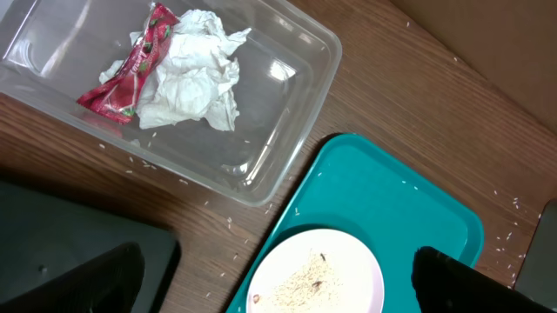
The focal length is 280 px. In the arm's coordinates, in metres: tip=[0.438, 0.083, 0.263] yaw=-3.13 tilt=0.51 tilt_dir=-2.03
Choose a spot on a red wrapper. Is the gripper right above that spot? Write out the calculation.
Red wrapper: at (110, 100)
Going straight down, the gripper lands at: (231, 191)
Gap right in the picture ~ -0.122 m
Gap up in the picture ~ 0.089 m
Picture right, in the arm's axes = (cos(yaw), sin(yaw)) = (cos(-3.13), sin(-3.13)) = (-1.000, -0.012)
Picture up, in the arm's axes = (-sin(yaw), cos(yaw)) = (0.012, -1.000)
Move = gap right * picture right + gap up * picture up = -0.122 * (-1.000, -0.012) + 0.089 * (0.012, -1.000) = (0.123, -0.088) m
Target = tip + move = (0.438, 0.083) + (0.123, -0.088) = (0.561, -0.005) m
Length of the move = sqrt(0.123**2 + (-0.088)**2) = 0.151 m
Lined up (within 0.02 m)? 0.151 >= 0.02, so no
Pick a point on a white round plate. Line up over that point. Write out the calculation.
White round plate: at (351, 257)
Going straight down, the gripper lands at: (231, 191)
Gap right in the picture ~ 0.168 m
Gap up in the picture ~ -0.104 m
Picture right, in the arm's axes = (cos(yaw), sin(yaw)) = (cos(-3.13), sin(-3.13)) = (-1.000, -0.012)
Picture up, in the arm's axes = (-sin(yaw), cos(yaw)) = (0.012, -1.000)
Move = gap right * picture right + gap up * picture up = 0.168 * (-1.000, -0.012) + (-0.104) * (0.012, -1.000) = (-0.169, 0.102) m
Target = tip + move = (0.438, 0.083) + (-0.169, 0.102) = (0.269, 0.185) m
Length of the move = sqrt((-0.169)**2 + 0.102**2) = 0.197 m
Lined up before moving (within 0.02 m)? 0.197 >= 0.02, so no
